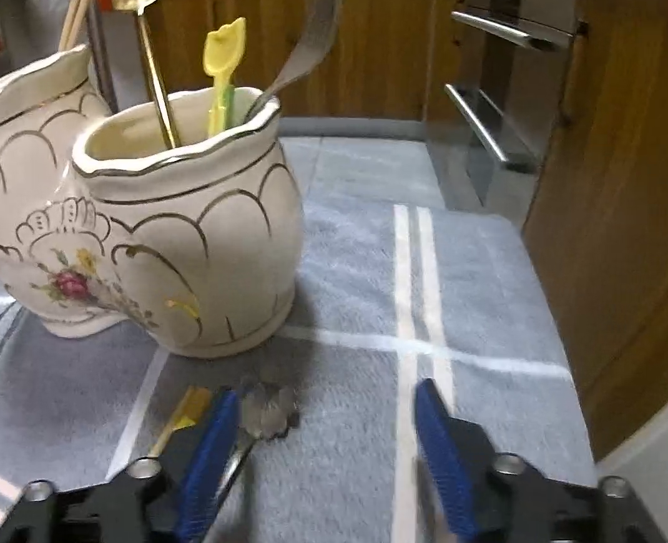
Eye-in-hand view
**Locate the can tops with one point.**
I can't spot any can tops.

**Find a metal spoon. Give the pixel, then the depth in inches.**
<269, 412>, 5.5 in

